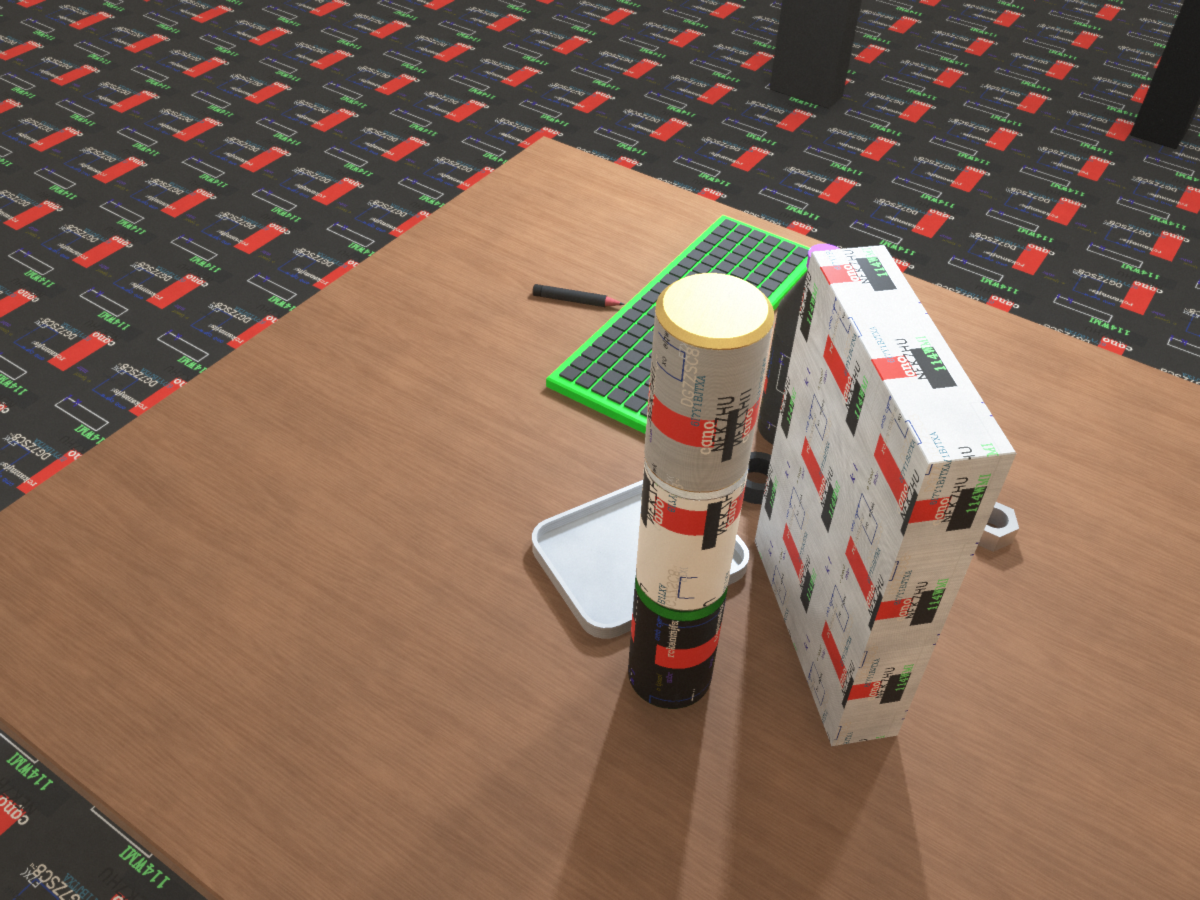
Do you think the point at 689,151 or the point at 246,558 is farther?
the point at 689,151

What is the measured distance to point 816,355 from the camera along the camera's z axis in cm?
76.3

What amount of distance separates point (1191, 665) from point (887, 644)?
32.4 cm

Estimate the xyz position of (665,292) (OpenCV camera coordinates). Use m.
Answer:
(0.037, -0.088, 0.616)

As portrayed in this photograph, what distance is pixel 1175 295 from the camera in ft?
8.14

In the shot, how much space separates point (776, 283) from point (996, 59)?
2.50 meters

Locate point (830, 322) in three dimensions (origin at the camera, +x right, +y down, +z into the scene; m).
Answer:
(0.153, -0.085, 0.730)

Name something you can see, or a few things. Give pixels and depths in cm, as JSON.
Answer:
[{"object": "can", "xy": [672, 651], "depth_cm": 78.8}]

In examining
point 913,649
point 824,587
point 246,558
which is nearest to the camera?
point 913,649

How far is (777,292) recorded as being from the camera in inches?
47.20

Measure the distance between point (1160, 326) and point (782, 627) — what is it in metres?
1.89

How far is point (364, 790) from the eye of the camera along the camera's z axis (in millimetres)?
793

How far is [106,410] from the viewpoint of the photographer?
2.13m

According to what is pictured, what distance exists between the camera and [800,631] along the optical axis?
34.20 inches

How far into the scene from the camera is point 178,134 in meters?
2.86

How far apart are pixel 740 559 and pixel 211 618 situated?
17.42 inches

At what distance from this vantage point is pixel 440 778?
801 millimetres

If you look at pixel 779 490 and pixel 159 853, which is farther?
pixel 779 490
